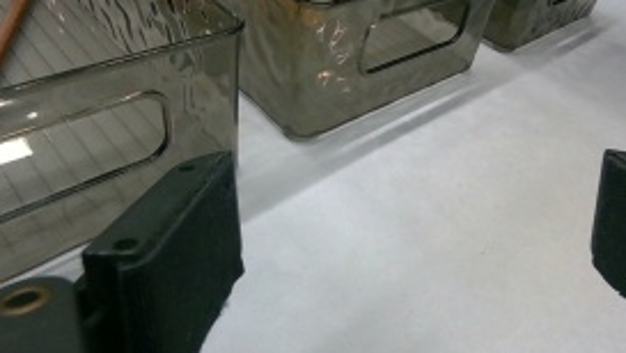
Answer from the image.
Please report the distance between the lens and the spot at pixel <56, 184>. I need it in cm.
Depth: 21.8 centimetres.
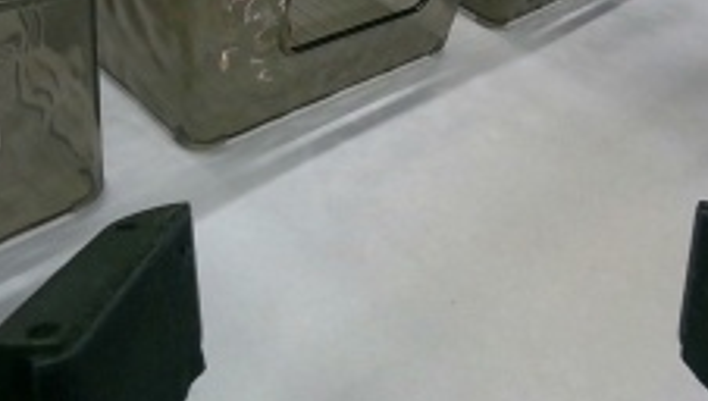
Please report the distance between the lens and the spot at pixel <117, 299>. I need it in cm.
Depth: 7.6 centimetres.
